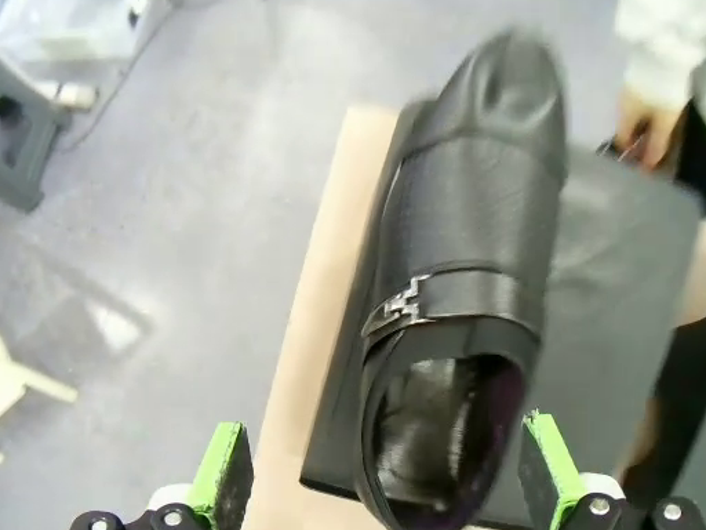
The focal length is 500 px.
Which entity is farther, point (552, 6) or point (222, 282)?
point (552, 6)

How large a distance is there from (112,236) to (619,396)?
4.273 feet

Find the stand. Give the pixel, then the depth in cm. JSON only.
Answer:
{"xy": [618, 275], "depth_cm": 27.9}

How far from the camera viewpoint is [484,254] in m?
0.21

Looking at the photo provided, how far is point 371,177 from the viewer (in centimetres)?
39.5

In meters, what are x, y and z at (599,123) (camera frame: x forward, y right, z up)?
(1.325, 0.727, 0.429)

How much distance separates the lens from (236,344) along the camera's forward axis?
121.9 centimetres

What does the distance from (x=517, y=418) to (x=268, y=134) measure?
3.979ft

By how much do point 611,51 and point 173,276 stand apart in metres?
1.49

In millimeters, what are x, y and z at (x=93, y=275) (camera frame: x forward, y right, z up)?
(1254, -717, -21)

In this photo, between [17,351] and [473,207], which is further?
[17,351]

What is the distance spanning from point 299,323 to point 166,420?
38.85 inches

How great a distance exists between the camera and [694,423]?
0.30 meters

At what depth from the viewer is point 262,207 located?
1274 millimetres

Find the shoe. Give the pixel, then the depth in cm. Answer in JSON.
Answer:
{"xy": [466, 233], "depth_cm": 21.8}

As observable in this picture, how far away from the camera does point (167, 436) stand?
1181 mm

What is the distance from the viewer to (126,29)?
1.26m

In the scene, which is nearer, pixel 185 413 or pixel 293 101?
pixel 185 413

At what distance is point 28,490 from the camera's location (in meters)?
1.16
